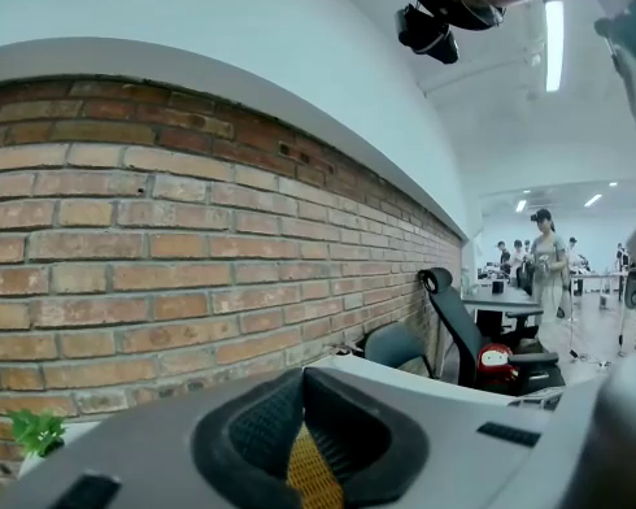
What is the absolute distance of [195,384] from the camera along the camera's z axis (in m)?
0.302

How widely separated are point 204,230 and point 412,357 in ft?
2.914

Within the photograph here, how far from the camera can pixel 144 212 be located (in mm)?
283

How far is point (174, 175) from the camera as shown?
324mm

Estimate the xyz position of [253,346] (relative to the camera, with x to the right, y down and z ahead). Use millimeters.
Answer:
(-147, 211, 406)

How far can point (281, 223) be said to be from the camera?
19.51 inches

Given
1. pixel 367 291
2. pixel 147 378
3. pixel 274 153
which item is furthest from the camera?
pixel 367 291

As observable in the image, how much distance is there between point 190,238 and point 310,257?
317 millimetres

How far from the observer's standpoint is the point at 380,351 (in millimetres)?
645

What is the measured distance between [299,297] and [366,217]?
45.1 cm

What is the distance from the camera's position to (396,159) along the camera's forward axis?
71.7 cm

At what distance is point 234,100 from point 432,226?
5.139 ft

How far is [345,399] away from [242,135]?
1.809 feet

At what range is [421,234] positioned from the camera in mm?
1247

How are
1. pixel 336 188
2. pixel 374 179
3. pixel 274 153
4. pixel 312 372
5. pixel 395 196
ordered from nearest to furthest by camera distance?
1. pixel 312 372
2. pixel 274 153
3. pixel 336 188
4. pixel 374 179
5. pixel 395 196

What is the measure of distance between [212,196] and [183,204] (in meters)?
0.063

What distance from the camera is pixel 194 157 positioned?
35.4 centimetres

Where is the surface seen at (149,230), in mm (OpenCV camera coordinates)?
(-306, -51, 288)

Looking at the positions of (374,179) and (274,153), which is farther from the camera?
(374,179)

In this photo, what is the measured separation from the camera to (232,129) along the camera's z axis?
0.419 metres

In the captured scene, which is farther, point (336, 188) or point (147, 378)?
point (336, 188)

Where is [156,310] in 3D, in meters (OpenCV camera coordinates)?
(-0.294, 0.098, 0.280)

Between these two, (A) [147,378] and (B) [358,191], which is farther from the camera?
(B) [358,191]
